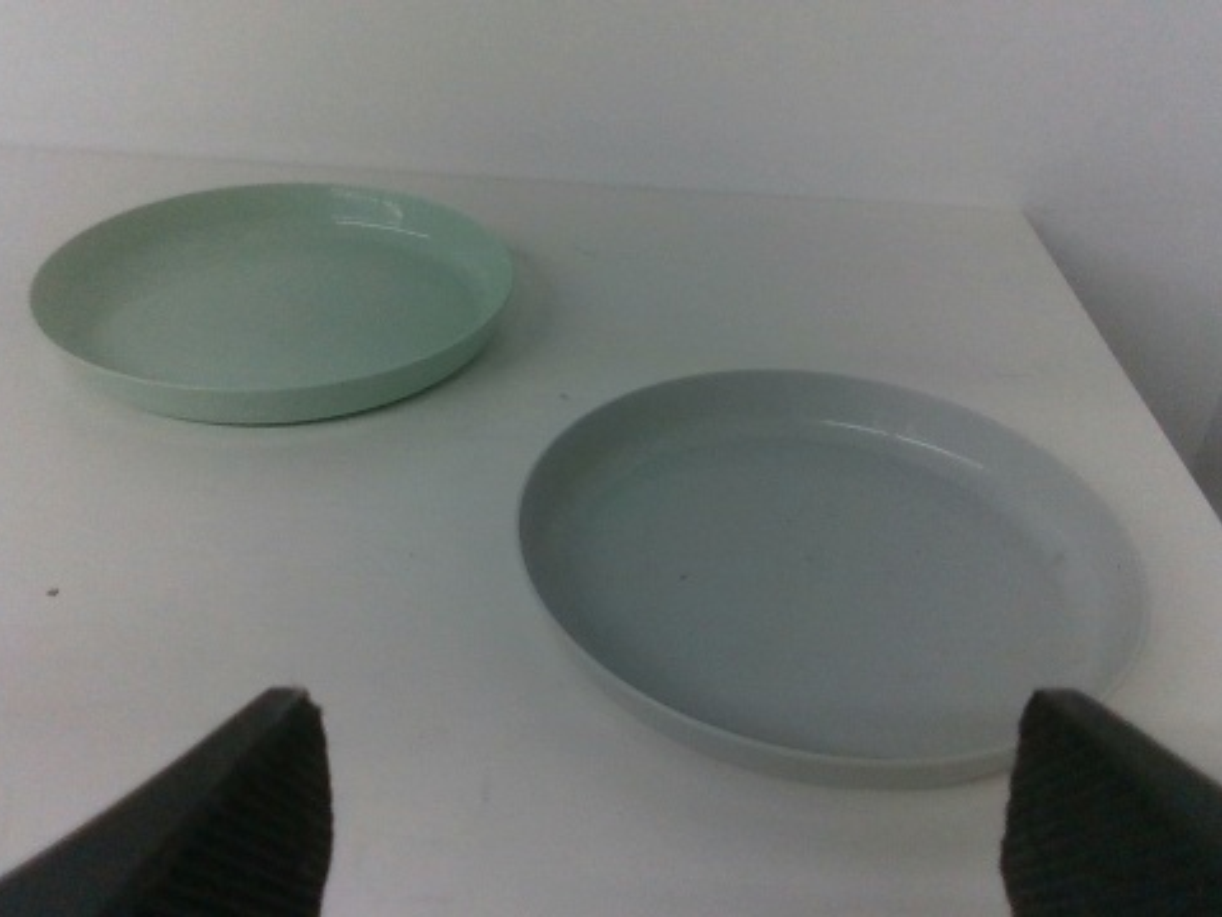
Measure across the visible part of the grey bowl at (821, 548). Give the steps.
Real span ~ 19.1 cm
Edge pixels: (519, 528), (1142, 617)
Apparent span = sqrt((1142 - 519)**2 + (617 - 528)**2) = 629 px
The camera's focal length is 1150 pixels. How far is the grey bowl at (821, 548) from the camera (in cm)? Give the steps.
Distance from the camera = focal length * real span / apparent span = 1150 * 19.1 / 629 = 34.9 cm
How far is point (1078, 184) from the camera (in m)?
0.63
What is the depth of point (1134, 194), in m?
0.63
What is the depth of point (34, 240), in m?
0.54
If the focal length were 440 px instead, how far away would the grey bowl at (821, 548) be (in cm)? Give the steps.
Distance from the camera = focal length * real span / apparent span = 440 * 19.1 / 629 = 13.4 cm
